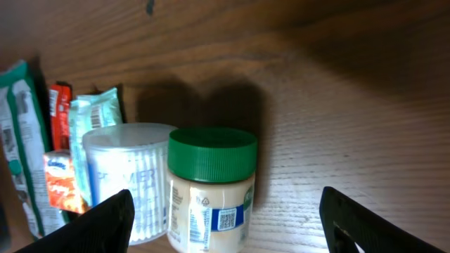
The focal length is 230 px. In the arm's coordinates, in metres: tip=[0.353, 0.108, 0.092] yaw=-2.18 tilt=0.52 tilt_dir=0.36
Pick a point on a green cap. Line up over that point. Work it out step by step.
Green cap: at (211, 157)
Spot straight below the gripper: (277, 152)
Error right in the image ≈ -0.028 m
Error up in the image ≈ 0.009 m (measured parallel to the ground, though from here the point appears below the landing spot)
Image right, in the arm's axes = (cos(yaw), sin(yaw)) = (cos(-2.18), sin(-2.18)) = (-0.572, -0.820)
Image up, in the arm's axes = (-sin(yaw), cos(yaw)) = (0.820, -0.572)
Move = error right × image right + error up × image up = -0.028 × (-0.572, -0.820) + 0.009 × (0.820, -0.572) = (0.023, 0.018) m
Goal = tip + move = (0.353, 0.108) + (0.023, 0.018) = (0.376, 0.126) m
Distance to move = √(0.023² + 0.018²) = 0.029 m
Lined up to begin with (within 0.02 m)? 0.029 ≥ 0.02, so no
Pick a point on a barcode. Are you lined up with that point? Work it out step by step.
Barcode: at (227, 214)
Spot straight below the gripper: (277, 152)
Error right in the image ≈ -0.020 m
Error up in the image ≈ -0.032 m
Image right, in the arm's axes = (cos(yaw), sin(yaw)) = (cos(-2.18), sin(-2.18)) = (-0.572, -0.820)
Image up, in the arm's axes = (-sin(yaw), cos(yaw)) = (0.820, -0.572)
Move = error right × image right + error up × image up = -0.020 × (-0.572, -0.820) + (-0.032) × (0.820, -0.572) = (-0.015, 0.035) m
Goal = tip + move = (0.353, 0.108) + (-0.015, 0.035) = (0.338, 0.143) m
Distance to move = √((-0.015)² + 0.035²) = 0.038 m
Lined up (within 0.02 m)? 0.038 ≥ 0.02, so no
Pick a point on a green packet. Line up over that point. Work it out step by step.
Green packet: at (22, 126)
Spot straight below the gripper: (277, 152)
Error right in the image ≈ -0.346 m
Error up in the image ≈ -0.002 m
Image right, in the arm's axes = (cos(yaw), sin(yaw)) = (cos(-2.18), sin(-2.18)) = (-0.572, -0.820)
Image up, in the arm's axes = (-sin(yaw), cos(yaw)) = (0.820, -0.572)
Move = error right × image right + error up × image up = -0.346 × (-0.572, -0.820) + (-0.002) × (0.820, -0.572) = (0.196, 0.285) m
Goal = tip + move = (0.353, 0.108) + (0.196, 0.285) = (0.549, 0.393) m
Distance to move = √(0.196² + 0.285²) = 0.346 m
Lined up to begin with (within 0.02 m)? 0.346 ≥ 0.02, so no
